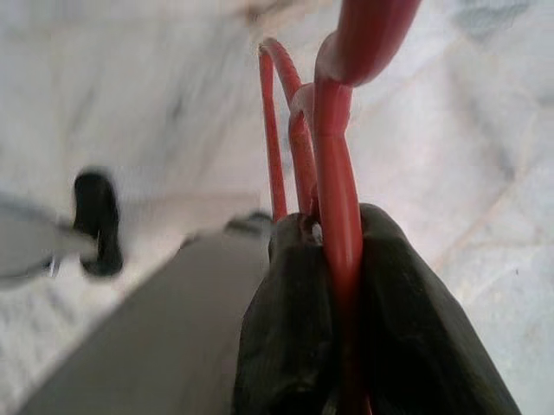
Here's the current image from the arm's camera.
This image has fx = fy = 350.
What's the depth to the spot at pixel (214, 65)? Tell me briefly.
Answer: Depth: 0.607 m.
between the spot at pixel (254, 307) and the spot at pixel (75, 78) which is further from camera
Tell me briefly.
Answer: The spot at pixel (75, 78).
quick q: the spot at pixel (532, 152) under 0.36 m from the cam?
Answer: no
